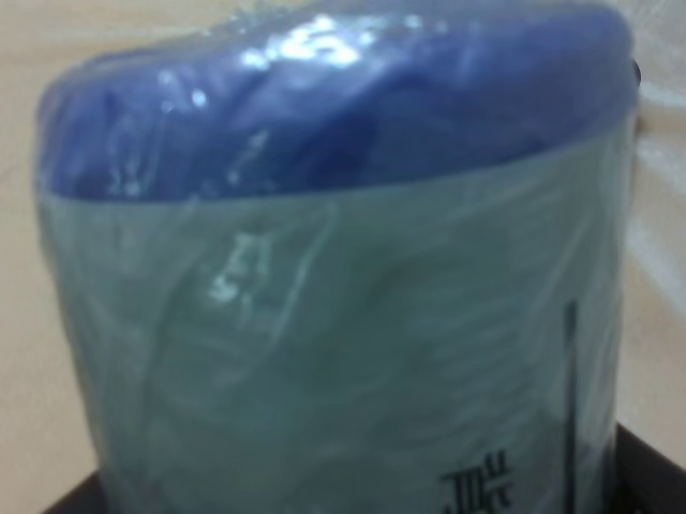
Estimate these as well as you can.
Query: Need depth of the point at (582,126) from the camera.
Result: Roughly 15.3 in.
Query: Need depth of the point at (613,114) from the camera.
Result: Roughly 16.0 in.
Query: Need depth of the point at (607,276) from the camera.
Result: Roughly 14.5 in.
